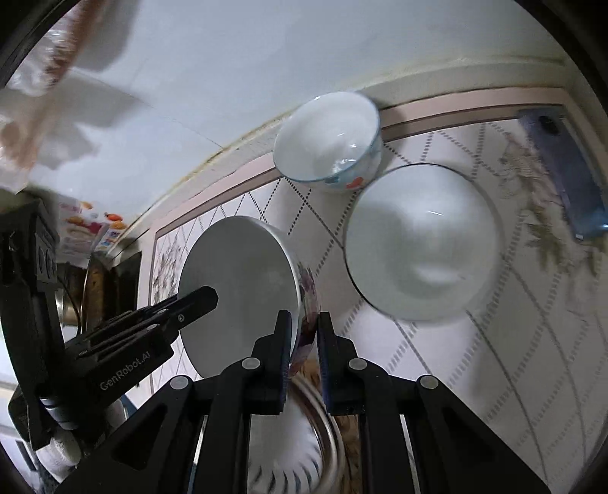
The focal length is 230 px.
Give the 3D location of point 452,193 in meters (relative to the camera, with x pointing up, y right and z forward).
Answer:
(0.054, 0.127, 0.166)

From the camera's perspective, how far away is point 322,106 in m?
0.214

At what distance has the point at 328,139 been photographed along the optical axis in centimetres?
24.7

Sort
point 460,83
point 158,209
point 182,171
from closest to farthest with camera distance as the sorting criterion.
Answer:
1. point 460,83
2. point 182,171
3. point 158,209

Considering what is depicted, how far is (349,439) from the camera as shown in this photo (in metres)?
0.176

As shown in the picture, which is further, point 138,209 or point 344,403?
point 138,209

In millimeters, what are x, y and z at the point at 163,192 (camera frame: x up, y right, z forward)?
(136, -290, 420)

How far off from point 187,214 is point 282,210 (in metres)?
0.251

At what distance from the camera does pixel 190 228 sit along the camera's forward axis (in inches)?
16.03

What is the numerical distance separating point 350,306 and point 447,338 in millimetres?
95

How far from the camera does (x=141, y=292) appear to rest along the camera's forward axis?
510 mm

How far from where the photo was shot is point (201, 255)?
6.07 inches

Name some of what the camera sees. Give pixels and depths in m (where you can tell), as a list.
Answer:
- wide white dish [422, 243]: 0.189 m
- striped plate [289, 460]: 0.185 m
- blue phone [562, 171]
- small patterned bowl [331, 141]: 0.249 m

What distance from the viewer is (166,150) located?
299 mm

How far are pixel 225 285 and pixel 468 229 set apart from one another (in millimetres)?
205

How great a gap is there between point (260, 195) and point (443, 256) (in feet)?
0.789

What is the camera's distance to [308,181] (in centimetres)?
19.2

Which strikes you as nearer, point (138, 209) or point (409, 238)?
point (409, 238)
